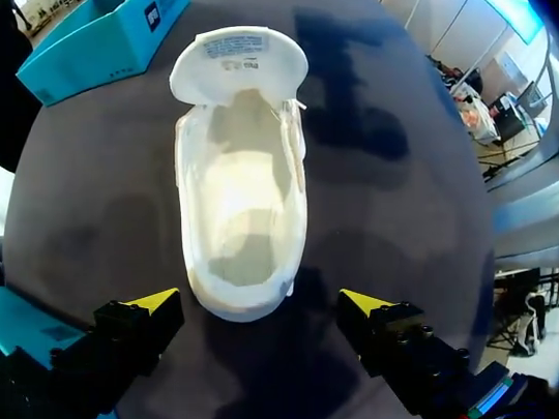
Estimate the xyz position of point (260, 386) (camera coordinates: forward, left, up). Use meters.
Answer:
(0.180, 0.016, -0.193)

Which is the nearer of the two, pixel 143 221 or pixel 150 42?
pixel 143 221

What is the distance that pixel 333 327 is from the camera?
206 millimetres

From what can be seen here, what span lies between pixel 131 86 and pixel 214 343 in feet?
1.288

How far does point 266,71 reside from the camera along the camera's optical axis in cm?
11.9

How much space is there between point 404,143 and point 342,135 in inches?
4.15

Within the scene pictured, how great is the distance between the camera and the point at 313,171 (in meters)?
0.247

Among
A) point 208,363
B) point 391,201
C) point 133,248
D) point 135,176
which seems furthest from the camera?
point 391,201

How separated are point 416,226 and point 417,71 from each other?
366 millimetres

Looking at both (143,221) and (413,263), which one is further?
(413,263)

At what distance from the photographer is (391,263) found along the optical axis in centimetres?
23.0

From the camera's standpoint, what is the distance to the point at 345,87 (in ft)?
0.957

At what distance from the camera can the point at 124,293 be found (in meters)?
0.187

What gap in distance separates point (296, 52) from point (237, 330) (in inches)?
9.17

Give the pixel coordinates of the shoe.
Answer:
(240, 195)

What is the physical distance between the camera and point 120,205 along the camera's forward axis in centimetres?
21.1

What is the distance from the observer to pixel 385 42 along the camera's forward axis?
1.181 feet

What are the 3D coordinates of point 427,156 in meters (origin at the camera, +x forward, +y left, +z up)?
(0.278, -0.232, 0.081)
